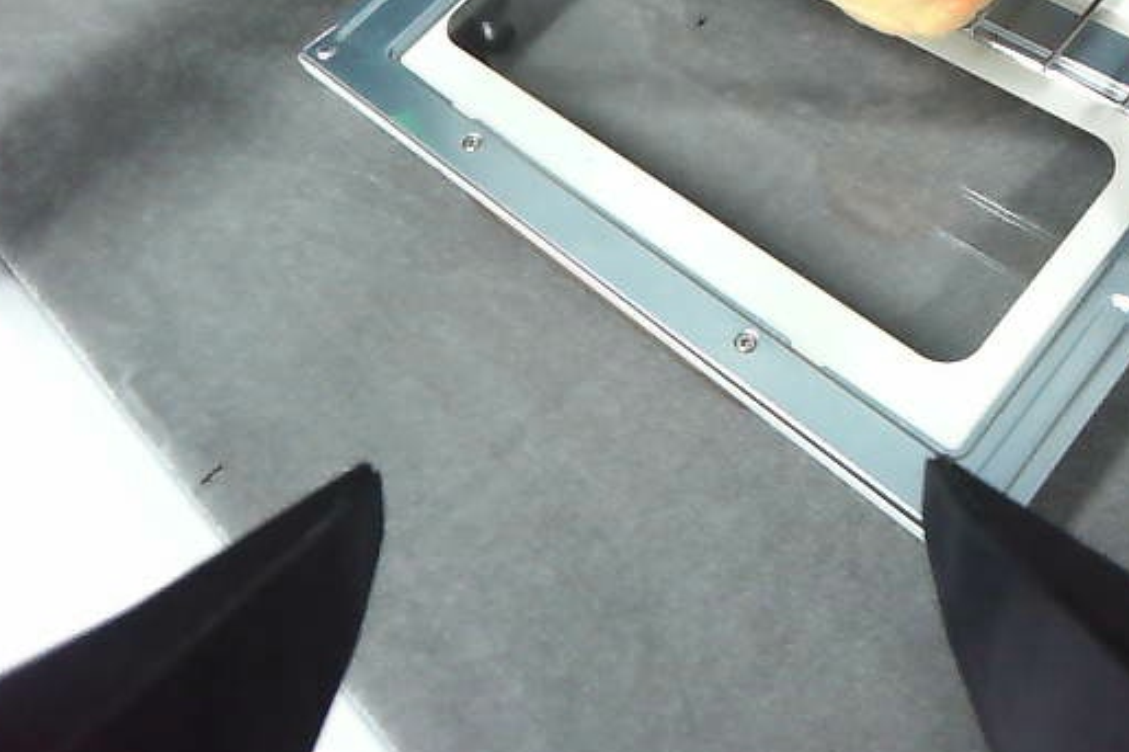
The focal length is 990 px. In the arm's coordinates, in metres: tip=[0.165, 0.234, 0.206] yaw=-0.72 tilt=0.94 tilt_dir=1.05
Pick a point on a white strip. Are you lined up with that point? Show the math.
White strip: pixel (64, 500)
Going straight down, the gripper lands at: (812, 692)
Offset right in the picture ≈ -0.252 m
Offset up in the picture ≈ 0.065 m
Picture right, in the arm's axes = (cos(yaw), sin(yaw)) = (cos(-0.72), sin(-0.72)) = (0.752, -0.659)
Picture up, in the arm's axes = (-sin(yaw), cos(yaw)) = (0.659, 0.752)
Move = offset right × picture right + offset up × picture up = -0.252 × (0.752, -0.659) + 0.065 × (0.659, 0.752) = (-0.147, 0.215) m
New position = tip + move = (0.165, 0.234) + (-0.147, 0.215) = (0.018, 0.449) m
Length of the move = √((-0.147)² + 0.215²) = 0.260 m
Lined up (within 0.02 m)? 0.260 ≥ 0.02, so no
